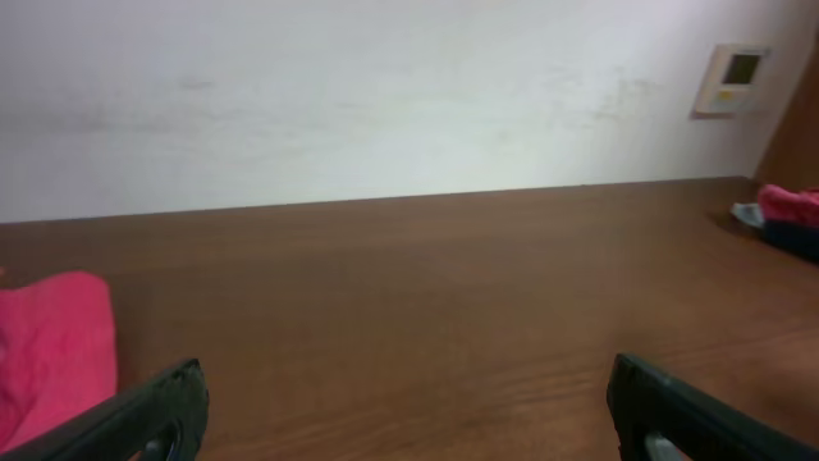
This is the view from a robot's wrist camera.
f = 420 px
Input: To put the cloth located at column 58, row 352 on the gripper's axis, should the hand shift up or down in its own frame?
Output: Down.
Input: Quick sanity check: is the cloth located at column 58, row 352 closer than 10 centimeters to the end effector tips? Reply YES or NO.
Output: NO.
